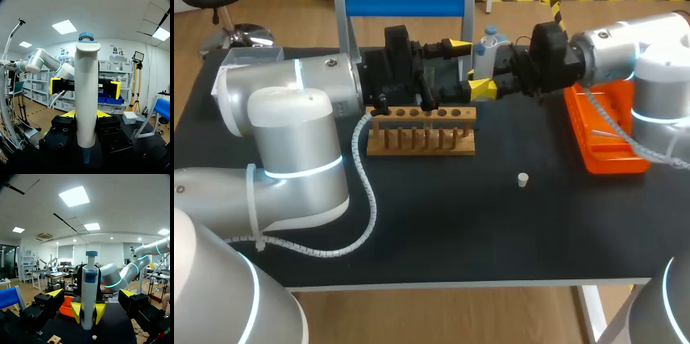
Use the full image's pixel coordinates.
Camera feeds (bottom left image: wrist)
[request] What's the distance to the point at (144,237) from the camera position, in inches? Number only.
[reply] 124.7
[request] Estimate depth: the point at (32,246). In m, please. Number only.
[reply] 4.154
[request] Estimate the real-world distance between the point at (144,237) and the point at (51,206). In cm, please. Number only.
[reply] 453.6
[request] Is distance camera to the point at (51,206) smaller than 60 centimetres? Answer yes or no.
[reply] no
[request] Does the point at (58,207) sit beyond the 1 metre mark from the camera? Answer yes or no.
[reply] yes
